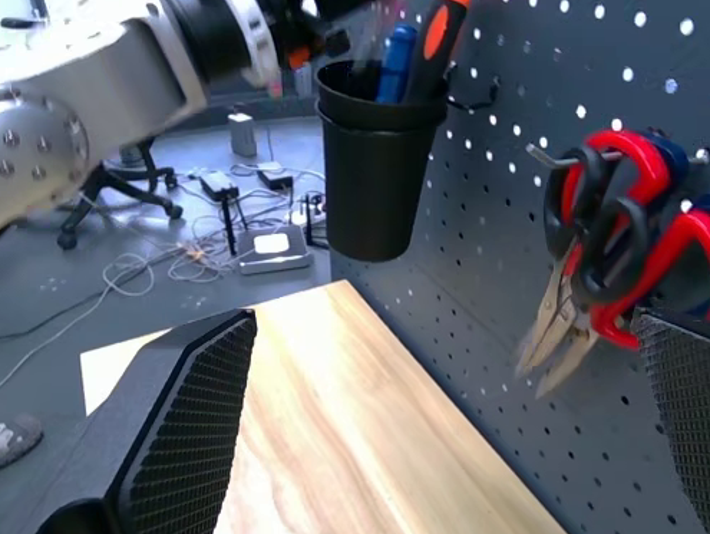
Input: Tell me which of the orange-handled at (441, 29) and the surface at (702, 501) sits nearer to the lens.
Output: the surface at (702, 501)
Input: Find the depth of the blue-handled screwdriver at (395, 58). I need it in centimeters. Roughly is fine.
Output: about 37 centimeters
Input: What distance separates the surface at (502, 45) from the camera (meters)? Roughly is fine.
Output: about 0.33 meters
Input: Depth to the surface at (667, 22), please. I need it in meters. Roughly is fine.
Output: about 0.23 meters
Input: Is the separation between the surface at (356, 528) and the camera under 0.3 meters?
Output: no
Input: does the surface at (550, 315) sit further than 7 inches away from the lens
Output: yes
